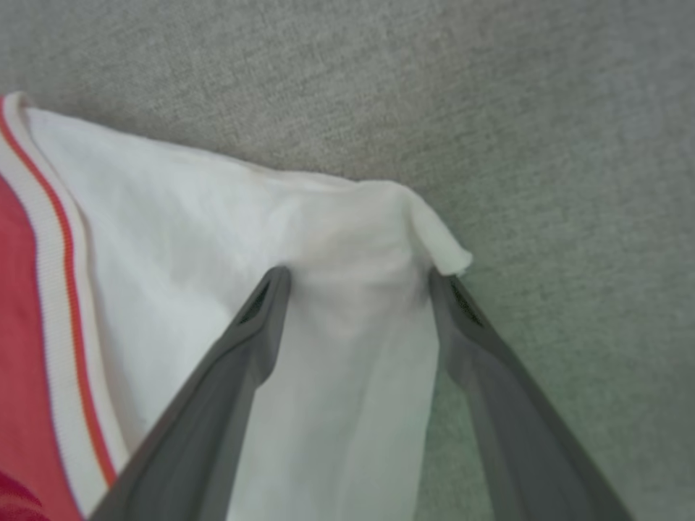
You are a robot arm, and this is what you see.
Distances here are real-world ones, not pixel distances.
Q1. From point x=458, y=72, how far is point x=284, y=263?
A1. I get 6.8 cm.

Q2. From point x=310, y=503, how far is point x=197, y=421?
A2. I get 6.3 cm.

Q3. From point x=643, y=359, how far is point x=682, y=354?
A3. I get 1.0 cm.

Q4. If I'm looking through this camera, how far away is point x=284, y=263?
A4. Close to 10.0 cm.

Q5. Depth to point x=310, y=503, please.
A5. The camera is 10.7 cm from point x=310, y=503.

